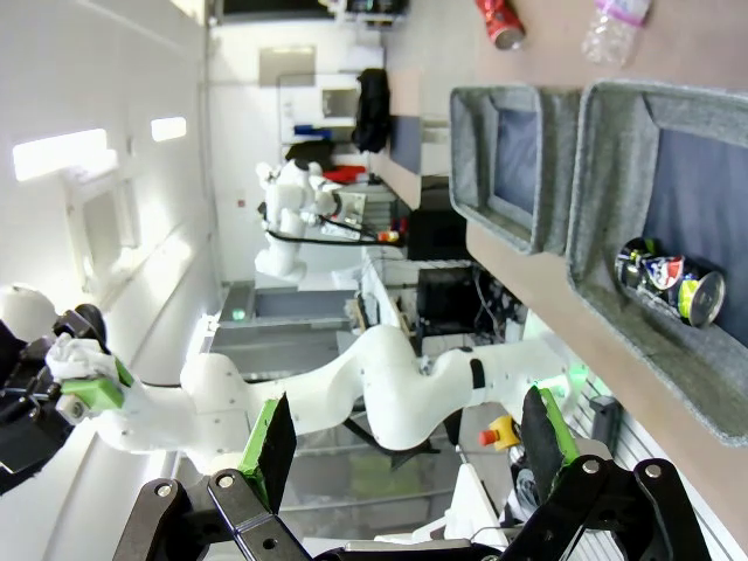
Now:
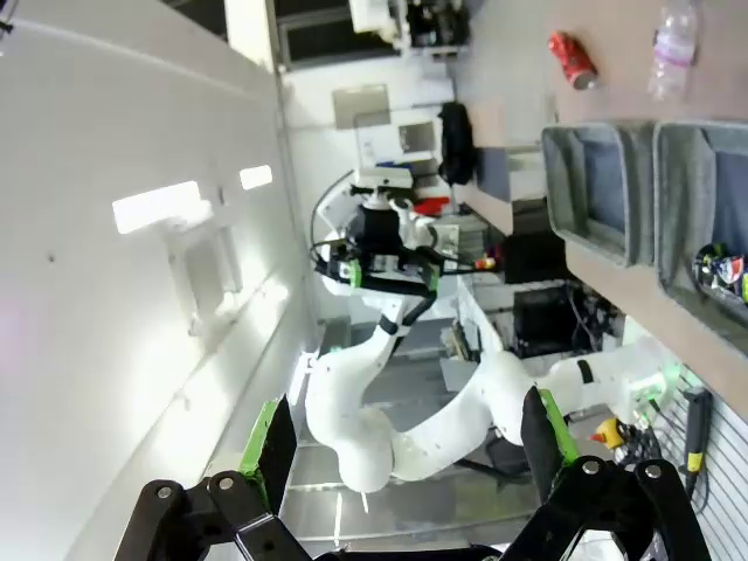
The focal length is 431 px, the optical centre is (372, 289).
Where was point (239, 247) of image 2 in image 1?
[141, 201]
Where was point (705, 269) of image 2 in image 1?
[631, 267]
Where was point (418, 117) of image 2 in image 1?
[344, 82]
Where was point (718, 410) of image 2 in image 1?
[627, 424]
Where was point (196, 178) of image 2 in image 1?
[106, 126]
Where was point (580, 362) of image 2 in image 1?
[472, 361]
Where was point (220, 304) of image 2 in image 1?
[116, 260]
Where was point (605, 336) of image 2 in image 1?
[509, 321]
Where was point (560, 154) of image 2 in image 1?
[469, 120]
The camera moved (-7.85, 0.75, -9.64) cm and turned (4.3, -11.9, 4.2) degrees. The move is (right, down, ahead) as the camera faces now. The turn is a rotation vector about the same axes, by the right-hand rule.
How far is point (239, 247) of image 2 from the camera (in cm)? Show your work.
Same point in image 1: (141, 201)
Lens distortion: too large to triangulate
Depth by eye ~ 368.2 cm
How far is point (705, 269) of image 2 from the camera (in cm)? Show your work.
Same point in image 1: (631, 267)
Lens distortion: too large to triangulate
Depth by eye ~ 39.0 cm
